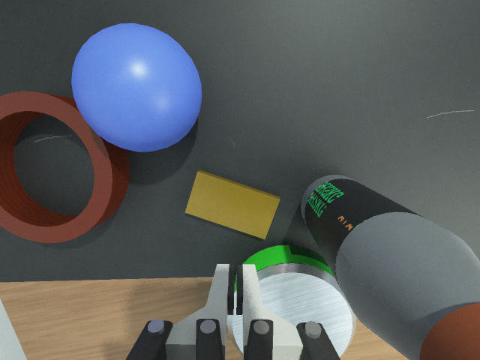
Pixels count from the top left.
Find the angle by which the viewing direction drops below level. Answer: 78 degrees
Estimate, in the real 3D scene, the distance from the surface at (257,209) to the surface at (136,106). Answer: 0.104 m
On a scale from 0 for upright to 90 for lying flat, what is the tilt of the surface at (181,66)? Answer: 27 degrees
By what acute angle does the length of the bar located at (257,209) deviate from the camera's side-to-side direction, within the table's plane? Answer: 19 degrees
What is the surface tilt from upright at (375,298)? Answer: 19 degrees
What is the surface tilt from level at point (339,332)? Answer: 0 degrees
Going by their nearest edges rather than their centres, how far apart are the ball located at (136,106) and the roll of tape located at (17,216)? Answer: 0.008 m
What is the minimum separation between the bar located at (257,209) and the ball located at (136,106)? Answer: 0.028 m
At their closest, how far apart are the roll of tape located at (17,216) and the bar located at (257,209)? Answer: 0.047 m
